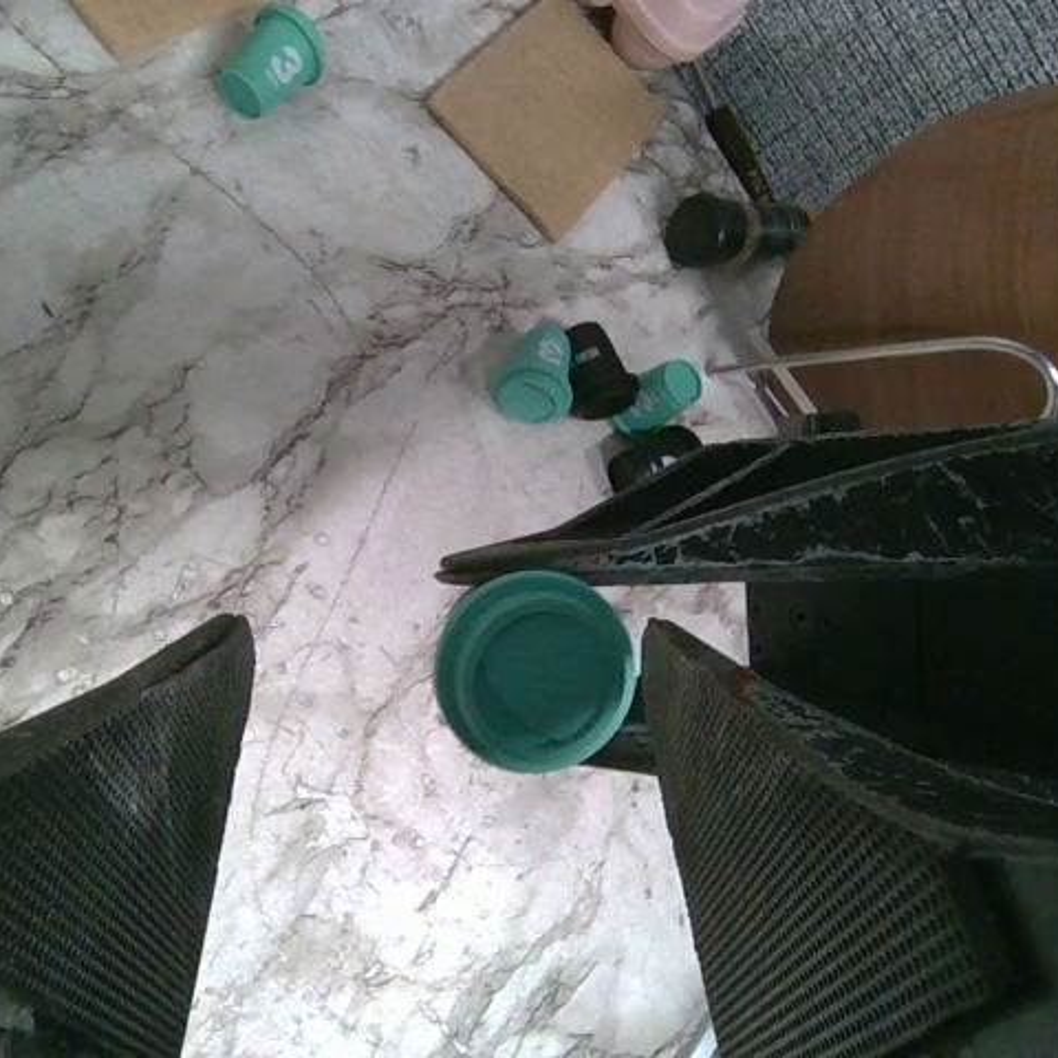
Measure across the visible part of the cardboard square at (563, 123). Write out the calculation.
Physical span ≈ 9.9 cm
Edges: (490, 44), (613, 176)
Apparent span = √((613 − 490)² + (176 − 44)²) = 180 px
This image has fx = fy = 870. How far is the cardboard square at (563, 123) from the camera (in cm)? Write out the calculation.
Distance from the camera = focal length × physical span / apparent span = 870 × 9.9 / 180 = 47.9 cm
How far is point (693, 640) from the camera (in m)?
0.13
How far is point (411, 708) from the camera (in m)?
0.35
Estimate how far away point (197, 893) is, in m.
0.12
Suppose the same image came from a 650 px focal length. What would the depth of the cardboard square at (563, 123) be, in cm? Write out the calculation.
Distance from the camera = focal length × physical span / apparent span = 650 × 9.9 / 180 = 35.8 cm
